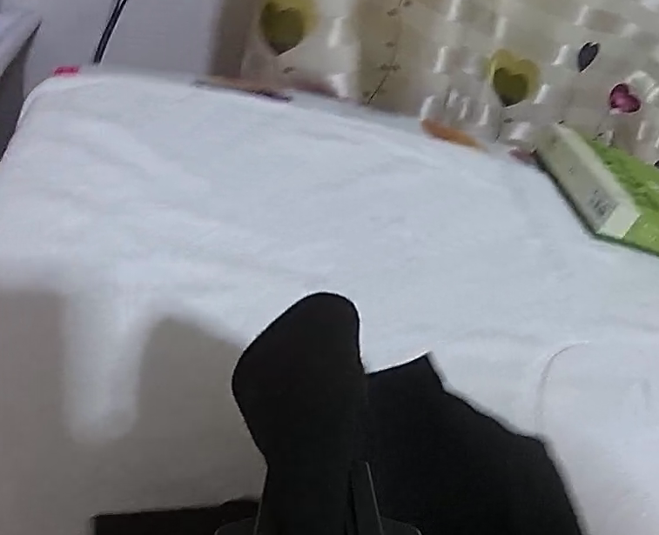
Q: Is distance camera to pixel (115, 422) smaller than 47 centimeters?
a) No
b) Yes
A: b
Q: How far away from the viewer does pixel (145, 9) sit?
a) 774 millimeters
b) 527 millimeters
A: b
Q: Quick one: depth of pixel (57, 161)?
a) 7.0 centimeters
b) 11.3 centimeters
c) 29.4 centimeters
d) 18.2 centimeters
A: c
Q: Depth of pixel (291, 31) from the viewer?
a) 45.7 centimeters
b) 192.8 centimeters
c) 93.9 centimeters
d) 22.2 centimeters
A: a
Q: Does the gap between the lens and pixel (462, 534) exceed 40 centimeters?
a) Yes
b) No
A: b
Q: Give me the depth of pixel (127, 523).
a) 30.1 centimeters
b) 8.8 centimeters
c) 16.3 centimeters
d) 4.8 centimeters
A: c
